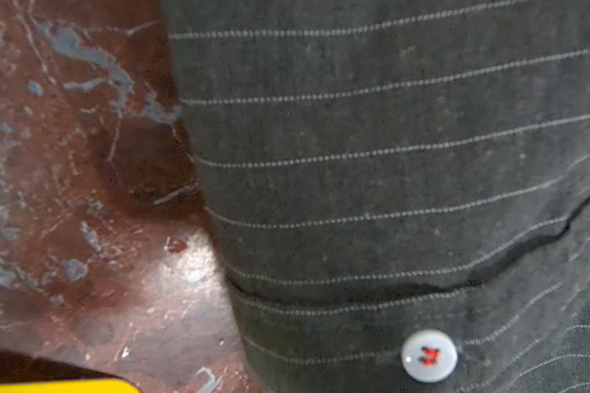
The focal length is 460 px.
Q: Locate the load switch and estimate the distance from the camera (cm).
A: not in this picture
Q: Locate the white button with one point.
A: (428, 355)
